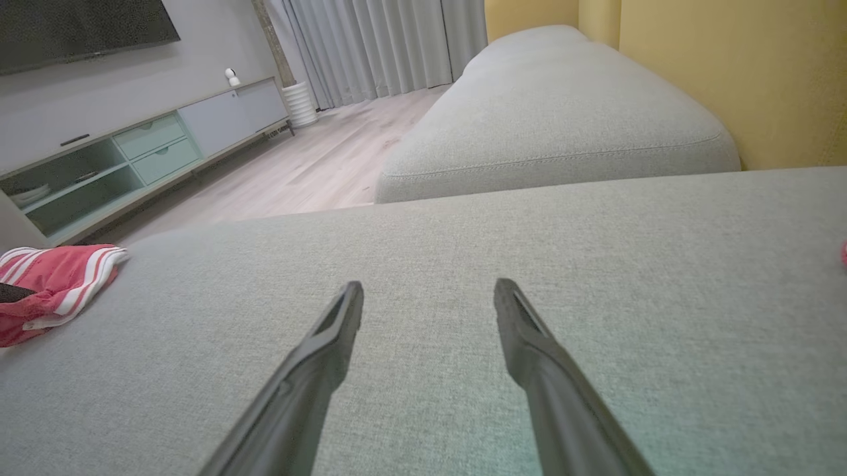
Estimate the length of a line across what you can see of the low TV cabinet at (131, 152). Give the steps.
Physical size ≈ 37.8 cm
Edge pixels: (120, 128), (152, 196)
Apparent size = √((152 - 120)² + (196 - 128)²) = 75 px
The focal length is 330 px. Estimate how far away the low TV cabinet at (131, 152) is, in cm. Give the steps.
Depth = focal length × physical size / apparent size = 330 × 37.8 / 75 = 166.3 cm
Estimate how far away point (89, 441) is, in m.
0.180
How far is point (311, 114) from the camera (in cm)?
317.5
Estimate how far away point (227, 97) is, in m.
2.258
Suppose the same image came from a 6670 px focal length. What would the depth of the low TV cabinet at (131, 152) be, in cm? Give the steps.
Depth = focal length × physical size / apparent size = 6670 × 37.8 / 75 = 3361.7 cm
